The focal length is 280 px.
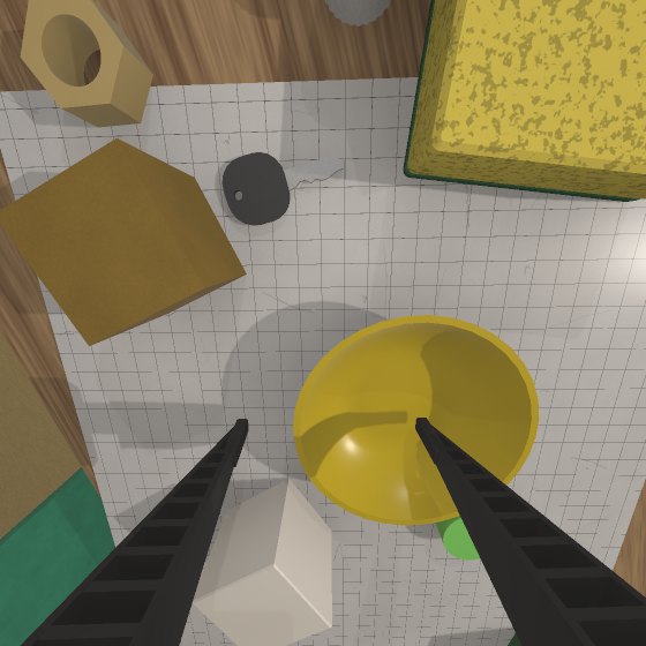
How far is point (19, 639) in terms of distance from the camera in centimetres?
78.3

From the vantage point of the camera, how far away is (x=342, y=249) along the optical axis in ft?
0.417

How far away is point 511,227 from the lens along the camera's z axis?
12.3cm

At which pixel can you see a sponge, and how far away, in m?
[533,97], 0.079 m

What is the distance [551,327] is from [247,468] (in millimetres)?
178

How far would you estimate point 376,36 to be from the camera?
0.354 ft

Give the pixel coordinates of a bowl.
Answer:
[385, 402]

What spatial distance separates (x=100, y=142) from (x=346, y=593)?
29.0 centimetres

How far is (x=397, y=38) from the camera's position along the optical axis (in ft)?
0.354

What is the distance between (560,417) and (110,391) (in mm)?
241

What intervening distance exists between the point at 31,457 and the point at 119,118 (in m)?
1.892

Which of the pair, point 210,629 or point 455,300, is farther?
point 210,629

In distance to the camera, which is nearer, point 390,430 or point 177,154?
point 177,154

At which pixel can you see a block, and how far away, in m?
[269,571], 0.119 m

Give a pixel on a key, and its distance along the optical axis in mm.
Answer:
[269,185], 118 mm

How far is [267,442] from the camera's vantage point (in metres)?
0.156

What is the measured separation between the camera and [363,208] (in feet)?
0.401

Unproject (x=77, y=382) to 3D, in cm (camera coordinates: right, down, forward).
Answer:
(-13.1, 3.2, 14.9)

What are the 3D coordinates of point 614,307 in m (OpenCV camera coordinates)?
(0.138, -0.007, 0.131)

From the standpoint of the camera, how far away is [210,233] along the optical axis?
11.0cm

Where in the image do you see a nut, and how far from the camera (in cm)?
(67, 55), 10.4 cm

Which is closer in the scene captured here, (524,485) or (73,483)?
(524,485)
